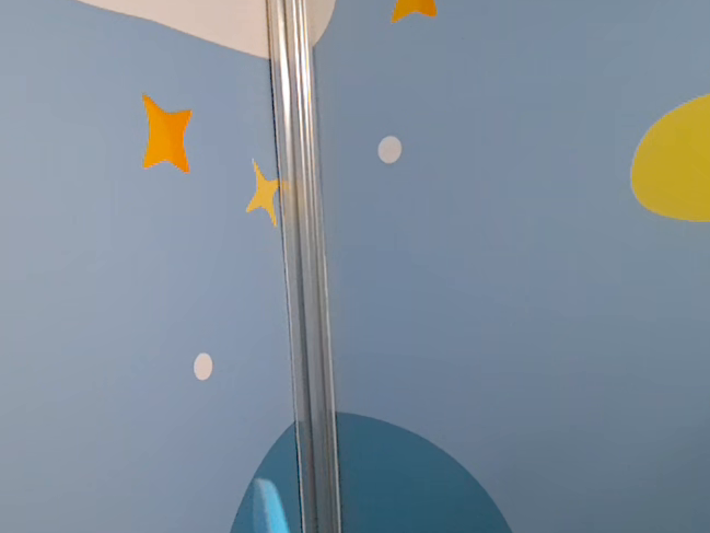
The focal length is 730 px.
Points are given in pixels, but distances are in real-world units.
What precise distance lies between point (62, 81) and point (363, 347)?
1.274 ft

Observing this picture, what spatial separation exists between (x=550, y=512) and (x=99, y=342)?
0.457 metres

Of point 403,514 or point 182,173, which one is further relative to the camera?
point 403,514

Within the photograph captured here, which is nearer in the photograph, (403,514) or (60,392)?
(60,392)

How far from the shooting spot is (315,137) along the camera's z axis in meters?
0.810

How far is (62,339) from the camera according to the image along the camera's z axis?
551mm

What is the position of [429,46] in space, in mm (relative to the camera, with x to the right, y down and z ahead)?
(67, -182, 749)

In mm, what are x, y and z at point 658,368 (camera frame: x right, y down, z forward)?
(268, 91, 662)

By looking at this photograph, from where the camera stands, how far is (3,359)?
50.5 centimetres

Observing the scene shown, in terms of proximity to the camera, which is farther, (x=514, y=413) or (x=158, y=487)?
(x=514, y=413)

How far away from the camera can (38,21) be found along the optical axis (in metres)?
0.551

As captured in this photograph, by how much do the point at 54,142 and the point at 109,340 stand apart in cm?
14.5

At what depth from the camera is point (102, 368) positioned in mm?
581

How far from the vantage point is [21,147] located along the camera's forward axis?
52.9cm

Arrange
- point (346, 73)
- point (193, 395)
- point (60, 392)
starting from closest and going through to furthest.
point (60, 392)
point (193, 395)
point (346, 73)

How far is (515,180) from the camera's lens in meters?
0.717

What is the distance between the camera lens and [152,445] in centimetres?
62.5

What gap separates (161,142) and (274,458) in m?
0.330

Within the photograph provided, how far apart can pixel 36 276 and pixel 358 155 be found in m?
0.365

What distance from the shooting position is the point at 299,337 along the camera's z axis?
0.820 meters

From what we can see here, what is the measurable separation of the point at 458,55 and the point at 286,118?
18.5 cm

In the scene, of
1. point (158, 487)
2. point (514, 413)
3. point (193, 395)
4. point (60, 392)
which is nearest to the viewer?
point (60, 392)

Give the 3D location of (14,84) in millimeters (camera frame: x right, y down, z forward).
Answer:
(-236, -110, 529)
